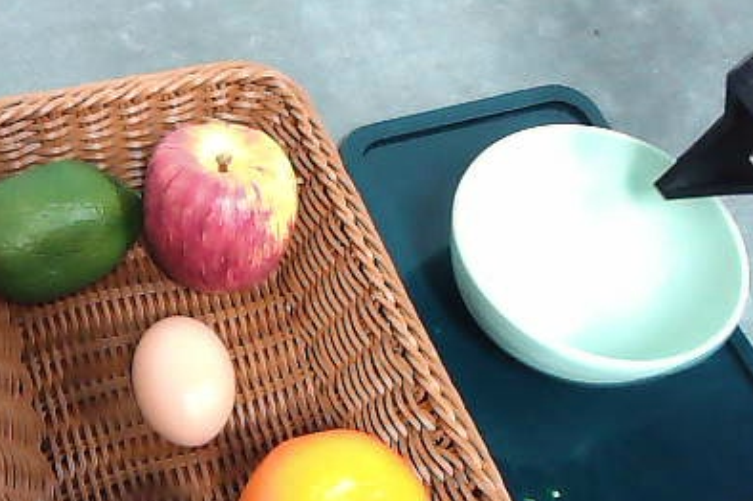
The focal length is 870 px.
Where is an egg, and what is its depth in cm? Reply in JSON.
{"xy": [184, 387], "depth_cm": 35.9}
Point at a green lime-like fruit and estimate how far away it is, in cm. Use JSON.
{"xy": [52, 224], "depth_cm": 37.2}
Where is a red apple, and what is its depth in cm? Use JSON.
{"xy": [222, 184], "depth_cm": 36.9}
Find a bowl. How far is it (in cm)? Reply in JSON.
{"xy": [604, 282], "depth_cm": 45.6}
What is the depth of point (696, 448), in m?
0.428
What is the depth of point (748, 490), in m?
0.419
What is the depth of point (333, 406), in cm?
40.3
